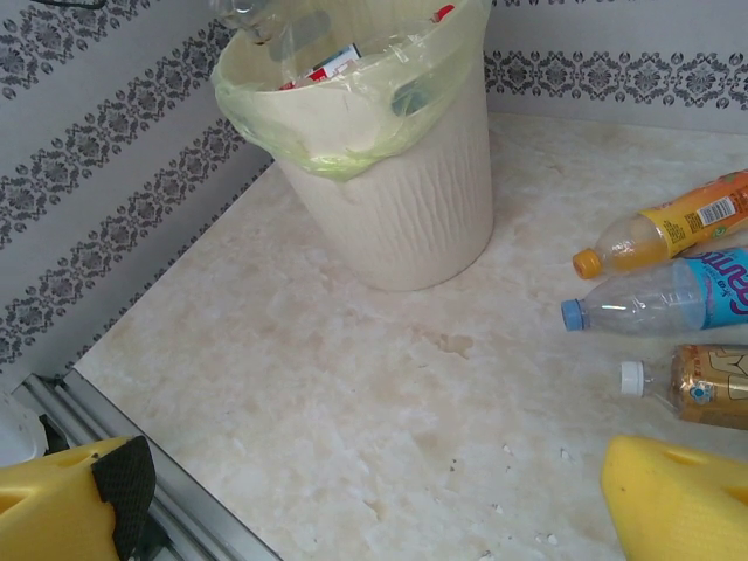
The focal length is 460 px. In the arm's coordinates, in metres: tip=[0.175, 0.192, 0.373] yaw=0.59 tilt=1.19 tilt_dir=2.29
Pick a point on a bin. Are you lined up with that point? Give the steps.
Bin: at (396, 199)
Where the gripper would land if it went straight down: below the image
Gap right in the image ~ -0.039 m
Gap up in the image ~ 0.328 m
Image right, in the arm's axes = (cos(yaw), sin(yaw)) = (cos(0.59), sin(0.59)) = (0.831, 0.556)
Image up, in the arm's axes = (-sin(yaw), cos(yaw)) = (-0.556, 0.831)
Move = gap right * image right + gap up * image up = -0.039 * (0.831, 0.556) + 0.328 * (-0.556, 0.831) = (-0.215, 0.251) m
Goal = tip + move = (0.175, 0.192) + (-0.215, 0.251) = (-0.040, 0.443) m
Length of the move = sqrt((-0.215)**2 + 0.251**2) = 0.330 m
Lined up (within 0.02 m)? 0.330 >= 0.02, so no
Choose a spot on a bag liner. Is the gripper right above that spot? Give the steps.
Bag liner: at (340, 140)
Where the gripper would land if it went straight down: below the image
Gap right in the image ~ -0.065 m
Gap up in the image ~ 0.318 m
Image right, in the arm's axes = (cos(yaw), sin(yaw)) = (cos(0.59), sin(0.59)) = (0.831, 0.556)
Image up, in the arm's axes = (-sin(yaw), cos(yaw)) = (-0.556, 0.831)
Move = gap right * image right + gap up * image up = -0.065 * (0.831, 0.556) + 0.318 * (-0.556, 0.831) = (-0.231, 0.228) m
Goal = tip + move = (0.175, 0.192) + (-0.231, 0.228) = (-0.056, 0.420) m
Length of the move = sqrt((-0.231)**2 + 0.228**2) = 0.325 m
Lined up (within 0.02 m)? 0.325 >= 0.02, so no
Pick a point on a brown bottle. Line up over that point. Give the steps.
Brown bottle: at (707, 386)
Where the gripper would land if it went straight down: below the image
Gap right in the image ~ 0.181 m
Gap up in the image ~ 0.141 m
Image right, in the arm's axes = (cos(yaw), sin(yaw)) = (cos(0.59), sin(0.59)) = (0.831, 0.556)
Image up, in the arm's axes = (-sin(yaw), cos(yaw)) = (-0.556, 0.831)
Move = gap right * image right + gap up * image up = 0.181 * (0.831, 0.556) + 0.141 * (-0.556, 0.831) = (0.072, 0.218) m
Goal = tip + move = (0.175, 0.192) + (0.072, 0.218) = (0.247, 0.410) m
Length of the move = sqrt(0.072**2 + 0.218**2) = 0.230 m
Lined up before the move (within 0.02 m)? 0.230 >= 0.02, so no
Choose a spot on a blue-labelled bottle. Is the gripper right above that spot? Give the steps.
Blue-labelled bottle: at (665, 298)
Where the gripper would land if it went straight down: below the image
Gap right in the image ~ 0.185 m
Gap up in the image ~ 0.231 m
Image right, in the arm's axes = (cos(yaw), sin(yaw)) = (cos(0.59), sin(0.59)) = (0.831, 0.556)
Image up, in the arm's axes = (-sin(yaw), cos(yaw)) = (-0.556, 0.831)
Move = gap right * image right + gap up * image up = 0.185 * (0.831, 0.556) + 0.231 * (-0.556, 0.831) = (0.025, 0.295) m
Goal = tip + move = (0.175, 0.192) + (0.025, 0.295) = (0.200, 0.487) m
Length of the move = sqrt(0.025**2 + 0.295**2) = 0.296 m
Lined up (within 0.02 m)? 0.296 >= 0.02, so no
